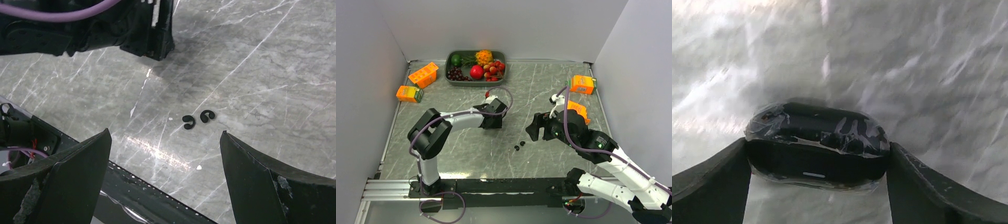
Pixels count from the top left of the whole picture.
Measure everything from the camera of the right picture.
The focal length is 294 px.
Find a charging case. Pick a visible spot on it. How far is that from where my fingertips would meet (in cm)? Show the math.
Where the fingertips would meet: at (821, 147), depth ≈ 14.9 cm
Charging case: at (816, 132), depth ≈ 12.3 cm
Forward = object depth − fingertip depth = 12.3 − 14.9 = -2.6 cm
Right of the fingertips ≈ -0.1 cm
Down from the fingertips ≈ -0.9 cm
Distance = √(forward² + right² + down²) = √((-2.6)² + (-0.1)² + (-0.9)²) = 2.8 cm
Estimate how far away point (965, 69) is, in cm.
14.2
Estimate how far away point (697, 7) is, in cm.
13.4
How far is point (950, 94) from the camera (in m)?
0.146
